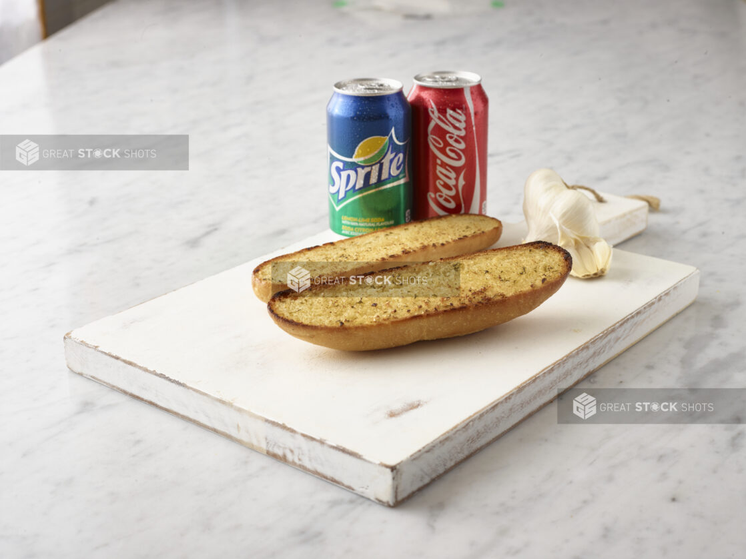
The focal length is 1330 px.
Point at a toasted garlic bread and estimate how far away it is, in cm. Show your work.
Position in the image: (419, 311)
Endpoints: (283, 329), (569, 271)
Size in the image = sqrt((569 - 283)**2 + (329 - 271)**2) = 292 px
True size ~ 19.7 cm
Distance = focal length * true size / size in the image = 1330 * 19.7 / 292 = 89.7 cm
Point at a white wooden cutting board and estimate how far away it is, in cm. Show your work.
Position in the image: (374, 389)
Endpoints: (69, 367), (691, 299)
Size in the image = sqrt((691 - 69)**2 + (367 - 299)**2) = 626 px
True size ~ 41.1 cm
Distance = focal length * true size / size in the image = 1330 * 41.1 / 626 = 87.3 cm
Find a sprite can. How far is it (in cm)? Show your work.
Position in the image: (368, 157)
Endpoints: (365, 233), (370, 77)
Size in the image = sqrt((370 - 365)**2 + (233 - 77)**2) = 156 px
True size ~ 12.3 cm
Distance = focal length * true size / size in the image = 1330 * 12.3 / 156 = 104.9 cm
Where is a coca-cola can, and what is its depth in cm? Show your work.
Position in the image: (448, 143)
Endpoints: (448, 71), (450, 213)
Size in the image = sqrt((450 - 448)**2 + (213 - 71)**2) = 142 px
True size ~ 11.4 cm
Distance = focal length * true size / size in the image = 1330 * 11.4 / 142 = 106.8 cm
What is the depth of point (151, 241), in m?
1.180
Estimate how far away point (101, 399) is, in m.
0.895
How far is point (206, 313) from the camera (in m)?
0.955
